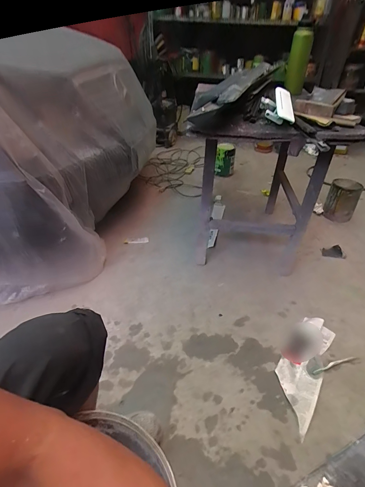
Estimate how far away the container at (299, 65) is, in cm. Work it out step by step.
Edges: (307, 27), (291, 95)
Physical size ≈ 31.5 cm
Apparent size = √((307 - 291)² + (95 - 27)²) = 70 px
Focal length ≈ 290 px
Depth = focal length × physical size / apparent size = 290 × 31.5 / 70 = 130.5 cm
